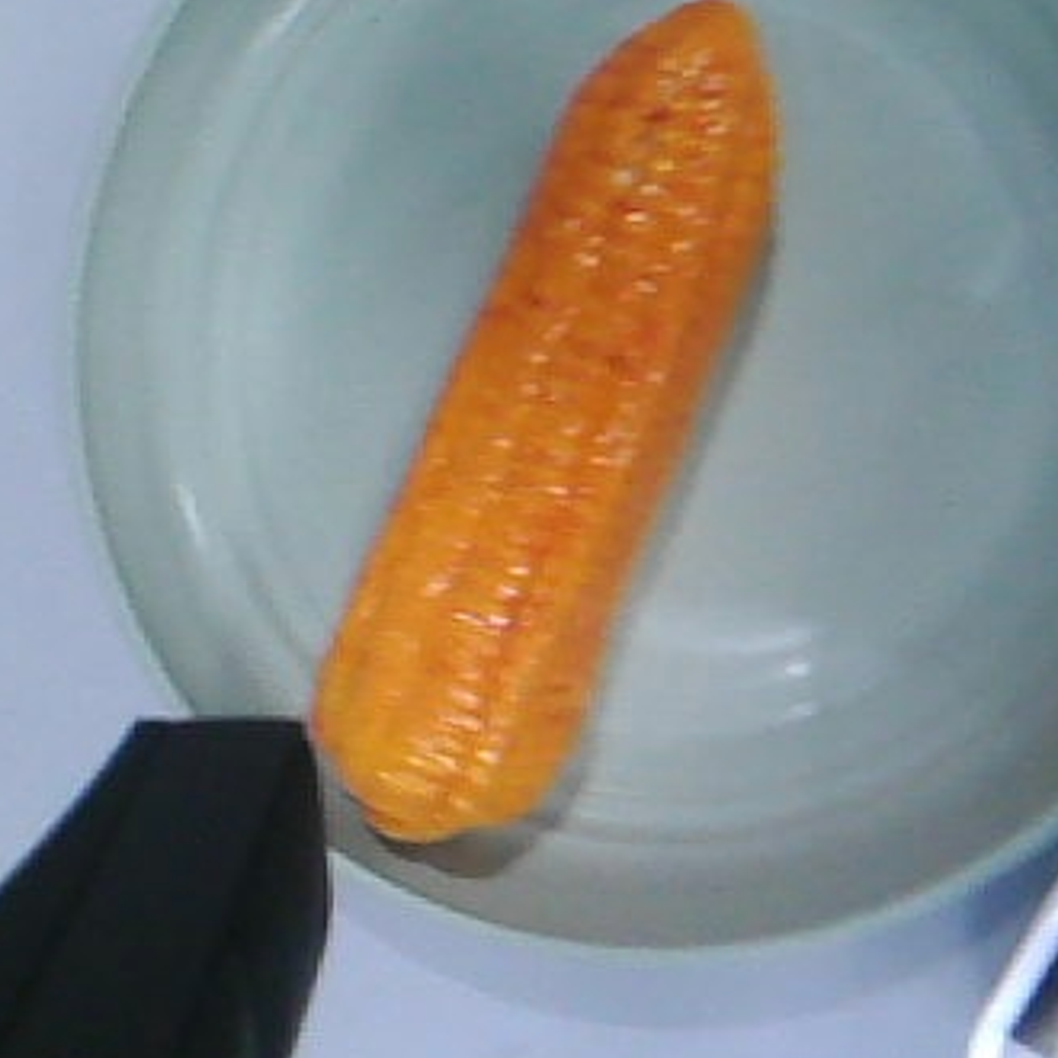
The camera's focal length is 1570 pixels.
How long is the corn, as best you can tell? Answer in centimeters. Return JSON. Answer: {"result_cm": 13.3}
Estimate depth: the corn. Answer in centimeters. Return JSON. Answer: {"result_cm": 22.9}
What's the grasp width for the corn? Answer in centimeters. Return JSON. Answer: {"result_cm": 3.7}
